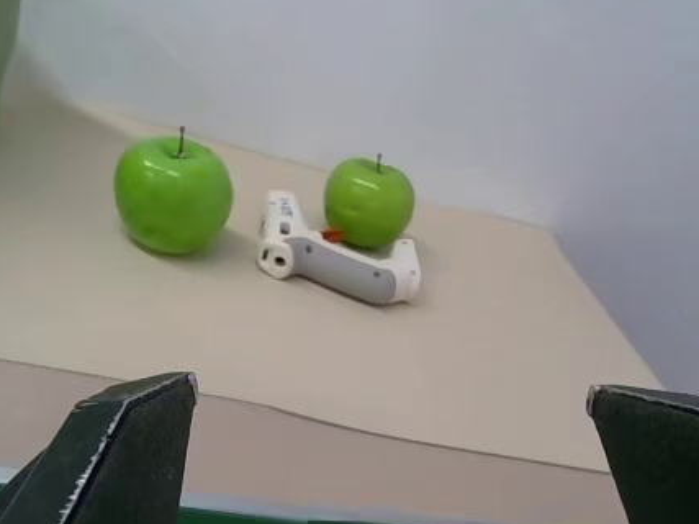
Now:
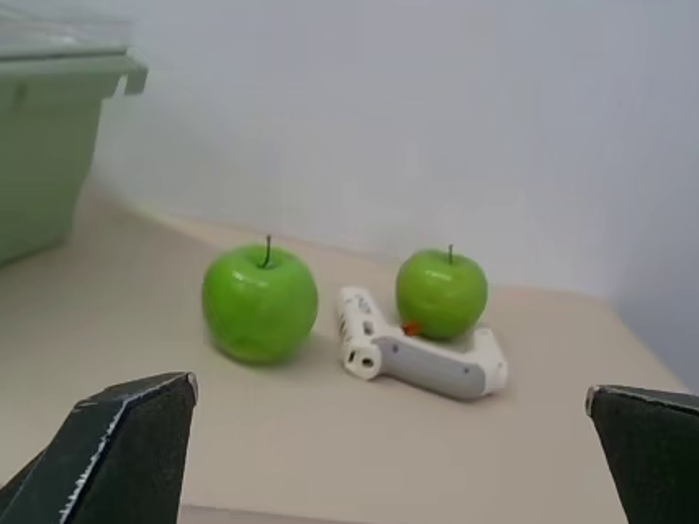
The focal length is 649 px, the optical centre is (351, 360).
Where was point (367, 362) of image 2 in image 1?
[279, 261]
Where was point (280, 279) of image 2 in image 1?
[193, 170]
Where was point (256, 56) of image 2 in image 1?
out of view
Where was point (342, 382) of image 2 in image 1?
[253, 278]
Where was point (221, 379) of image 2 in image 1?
[130, 267]
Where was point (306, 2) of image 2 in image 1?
out of view
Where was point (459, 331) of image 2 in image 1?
[385, 242]
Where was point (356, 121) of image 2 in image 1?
[295, 22]
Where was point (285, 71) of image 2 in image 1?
out of view
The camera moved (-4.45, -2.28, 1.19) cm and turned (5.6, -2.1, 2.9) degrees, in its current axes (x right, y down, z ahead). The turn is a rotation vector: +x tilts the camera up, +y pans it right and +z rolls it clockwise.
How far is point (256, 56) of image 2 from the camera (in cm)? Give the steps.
In image 1: out of view, so can't triangulate
Depth ≈ 53.6 cm
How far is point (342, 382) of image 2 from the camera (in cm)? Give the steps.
In image 1: (253, 278)
Lens distortion: small
Without the rotation = (253, 278) rotated by (-5.6, 2.1, -2.9) degrees = (275, 346)
Shift in x = 275 - 342 = -67 px
Pixels from centre = 275 - 351 = -76 px
Depth = (focal length × move right - pixels from centre × move ahead) / shift = (649 × (-4.45) - (-76) × 1.19) / (-67) = (-2888.05 - (-90.44)) / (-67) = -2797.61 / (-67) = 41.8 cm
